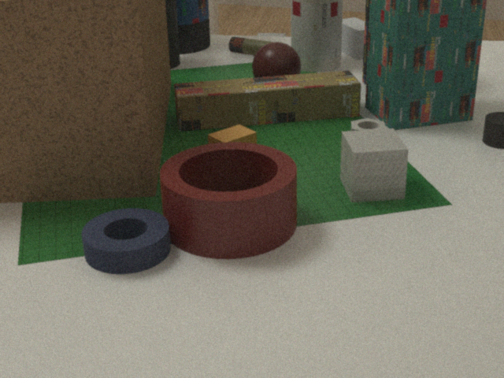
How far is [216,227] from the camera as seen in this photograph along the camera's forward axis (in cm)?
53.7

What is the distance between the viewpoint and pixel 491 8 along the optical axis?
359.2 centimetres

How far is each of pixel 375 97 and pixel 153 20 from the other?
0.246 meters

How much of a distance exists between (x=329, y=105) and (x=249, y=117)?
0.280ft

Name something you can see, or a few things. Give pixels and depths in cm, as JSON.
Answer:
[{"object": "box", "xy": [267, 100], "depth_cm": 76.8}]

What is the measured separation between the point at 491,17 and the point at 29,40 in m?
3.387

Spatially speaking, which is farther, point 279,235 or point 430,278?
point 279,235

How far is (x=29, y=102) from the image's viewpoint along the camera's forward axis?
59.7 cm

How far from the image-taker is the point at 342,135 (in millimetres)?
638

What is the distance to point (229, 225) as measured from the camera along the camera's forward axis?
0.535 m

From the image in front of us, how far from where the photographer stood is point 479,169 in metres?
0.673

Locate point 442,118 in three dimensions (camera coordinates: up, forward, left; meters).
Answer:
(0.072, 0.767, -0.195)

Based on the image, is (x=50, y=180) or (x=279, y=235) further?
(x=50, y=180)

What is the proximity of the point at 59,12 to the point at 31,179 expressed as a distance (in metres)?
0.145

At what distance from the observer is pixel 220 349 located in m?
0.457

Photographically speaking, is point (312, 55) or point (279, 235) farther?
point (312, 55)

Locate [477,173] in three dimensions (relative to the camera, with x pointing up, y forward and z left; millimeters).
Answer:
(14, 666, -200)

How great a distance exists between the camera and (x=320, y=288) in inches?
20.17
